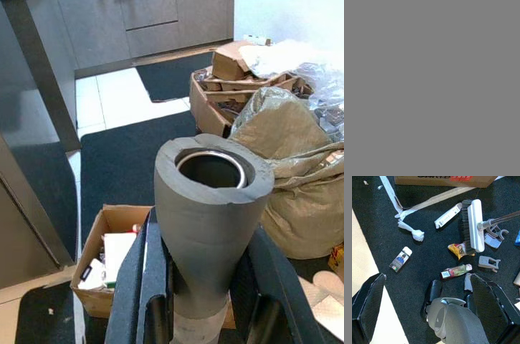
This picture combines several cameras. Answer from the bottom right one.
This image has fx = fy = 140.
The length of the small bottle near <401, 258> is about 12 cm.
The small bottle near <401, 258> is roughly 5 cm across.
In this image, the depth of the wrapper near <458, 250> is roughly 66 cm.
